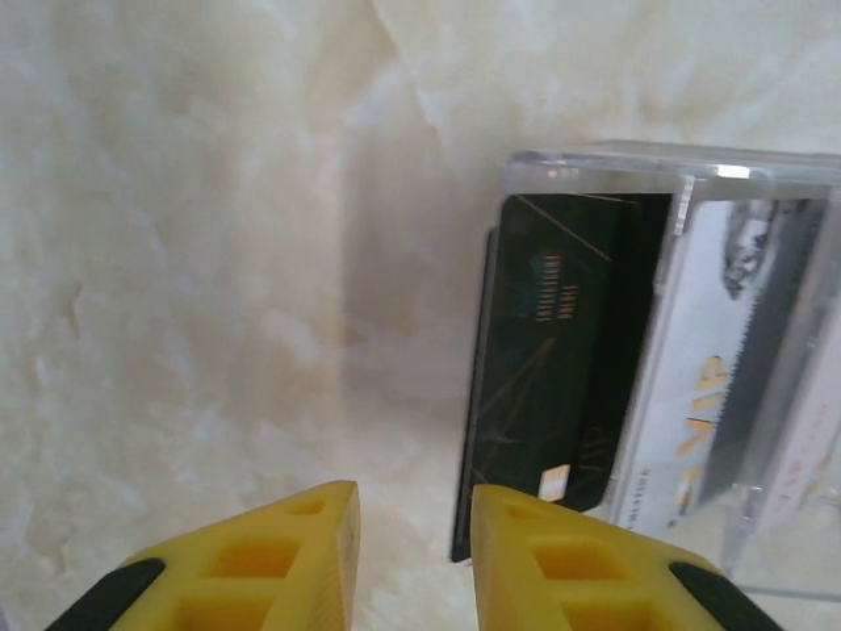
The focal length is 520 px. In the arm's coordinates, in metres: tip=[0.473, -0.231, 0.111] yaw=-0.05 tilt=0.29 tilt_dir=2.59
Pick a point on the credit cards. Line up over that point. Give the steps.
Credit cards: pixel (553, 355)
Spot straight below the gripper: (444, 439)
Offset right in the image ≈ 0.022 m
Offset up in the image ≈ 0.018 m
Image right, in the arm's axes = (cos(yaw), sin(yaw)) = (cos(-0.05), sin(-0.05)) = (0.999, -0.050)
Image up, in the arm's axes = (-sin(yaw), cos(yaw)) = (0.050, 0.999)
Move = offset right · image right + offset up · image up = 0.022 · (0.999, -0.050) + 0.018 · (0.050, 0.999) = (0.023, 0.017) m
New position = tip + move = (0.473, -0.231) + (0.023, 0.017) = (0.496, -0.214) m
Distance to move = √(0.023² + 0.017²) = 0.029 m
Lined up already (within 0.02 m)? 0.029 ≥ 0.02, so no
